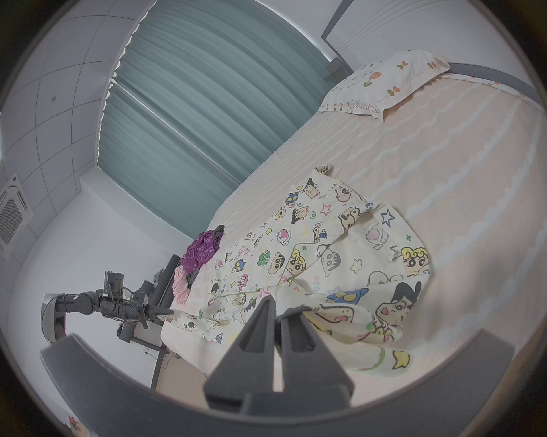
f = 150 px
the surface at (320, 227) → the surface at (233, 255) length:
37 cm.
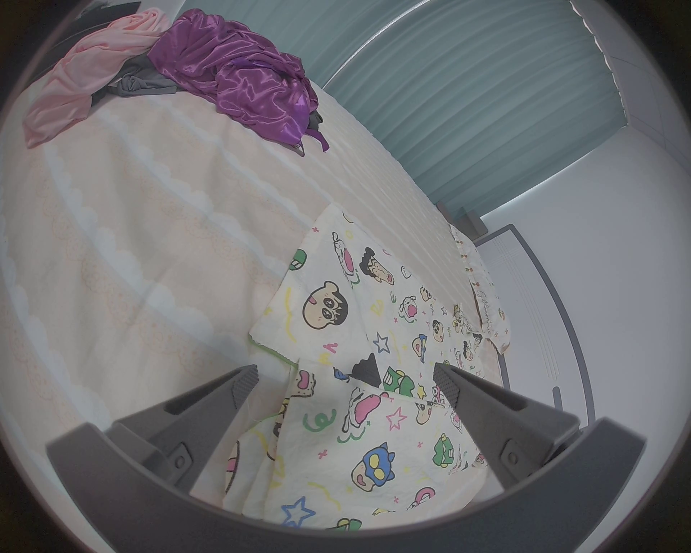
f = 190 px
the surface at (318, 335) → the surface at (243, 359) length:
6 cm.
